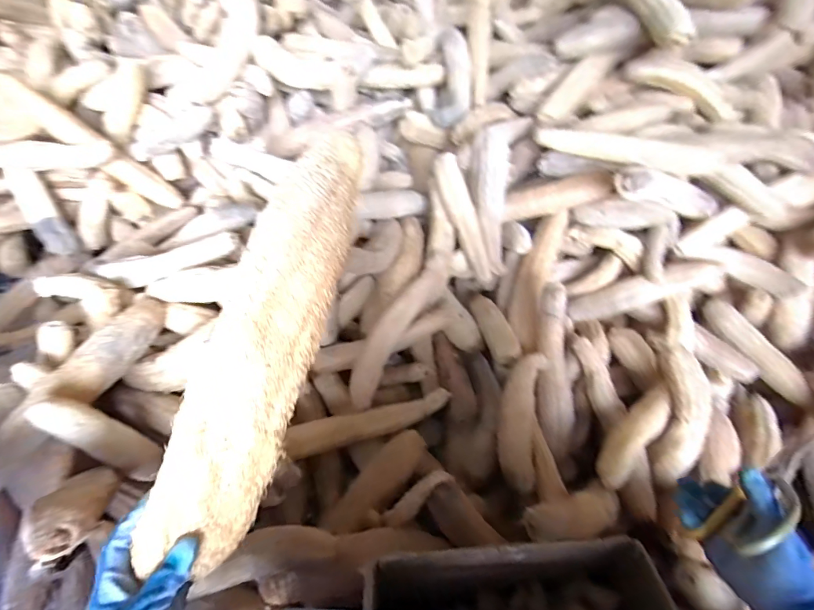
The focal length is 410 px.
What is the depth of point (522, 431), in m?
0.822
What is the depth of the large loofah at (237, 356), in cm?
36.6
